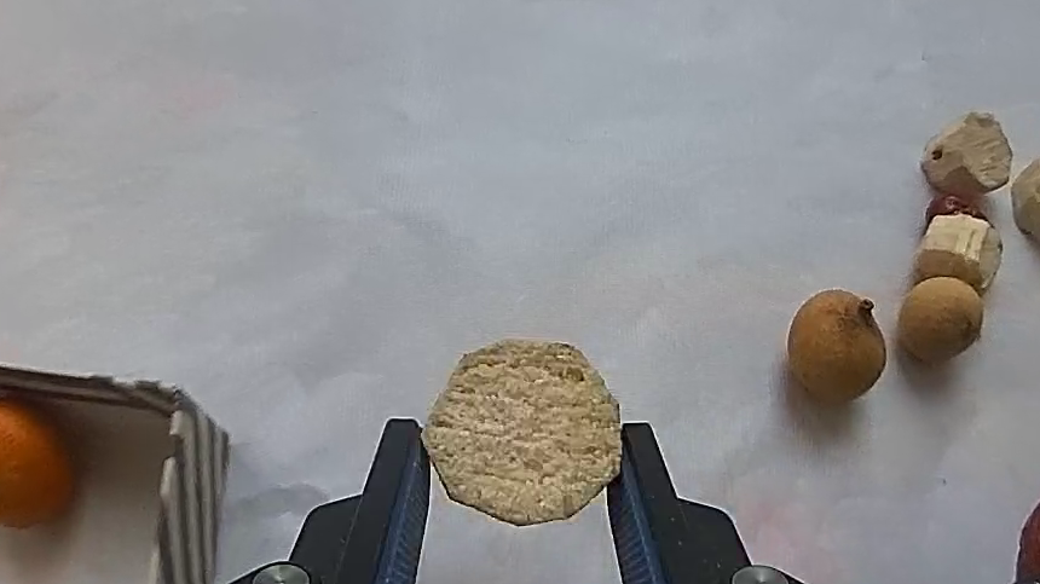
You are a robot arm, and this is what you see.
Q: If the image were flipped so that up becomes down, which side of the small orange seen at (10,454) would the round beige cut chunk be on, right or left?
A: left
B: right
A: B
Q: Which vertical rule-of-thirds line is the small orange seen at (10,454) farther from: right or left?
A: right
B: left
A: A
